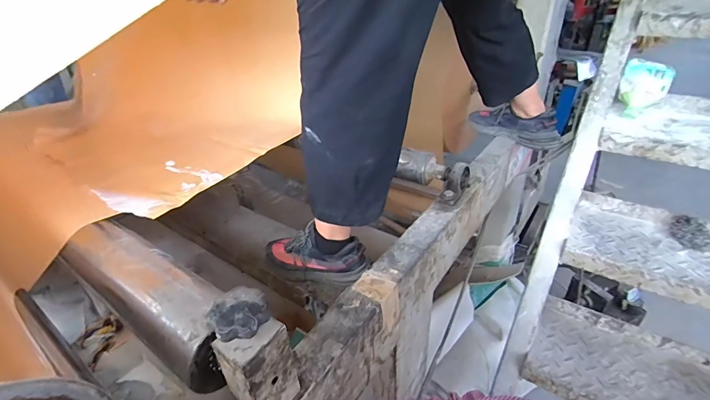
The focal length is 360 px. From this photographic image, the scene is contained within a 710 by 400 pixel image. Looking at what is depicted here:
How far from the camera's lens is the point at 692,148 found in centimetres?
73.0

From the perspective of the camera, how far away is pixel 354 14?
1.598ft

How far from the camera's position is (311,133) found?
23.92 inches

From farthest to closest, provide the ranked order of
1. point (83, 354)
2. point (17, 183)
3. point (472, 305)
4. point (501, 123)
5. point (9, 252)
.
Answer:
point (83, 354) > point (472, 305) > point (501, 123) > point (17, 183) > point (9, 252)

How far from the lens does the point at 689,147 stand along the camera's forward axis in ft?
2.40

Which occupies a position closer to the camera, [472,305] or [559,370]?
[559,370]

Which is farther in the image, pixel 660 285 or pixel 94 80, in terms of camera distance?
pixel 94 80

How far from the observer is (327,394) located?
0.49m

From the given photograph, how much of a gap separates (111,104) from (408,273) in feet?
3.58

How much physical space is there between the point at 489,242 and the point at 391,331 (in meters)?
0.86

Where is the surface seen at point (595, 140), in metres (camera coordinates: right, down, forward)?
(0.555, -0.138, 0.829)

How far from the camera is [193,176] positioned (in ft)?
2.63

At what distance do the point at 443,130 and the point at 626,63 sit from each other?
1.04 m

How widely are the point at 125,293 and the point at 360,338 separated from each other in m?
0.35

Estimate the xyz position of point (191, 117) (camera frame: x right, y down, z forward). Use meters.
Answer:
(-0.539, -0.272, 1.188)

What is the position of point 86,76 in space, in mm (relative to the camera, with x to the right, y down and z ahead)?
(-815, -375, 1092)

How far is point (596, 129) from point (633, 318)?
101.4 cm

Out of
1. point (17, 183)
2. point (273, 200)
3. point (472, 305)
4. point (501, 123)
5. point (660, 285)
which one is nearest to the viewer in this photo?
point (660, 285)

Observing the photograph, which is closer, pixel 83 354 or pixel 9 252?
pixel 9 252

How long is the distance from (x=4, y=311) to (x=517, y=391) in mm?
944

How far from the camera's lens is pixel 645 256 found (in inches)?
30.54

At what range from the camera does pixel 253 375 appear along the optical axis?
0.36m

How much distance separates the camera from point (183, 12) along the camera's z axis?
3.692ft
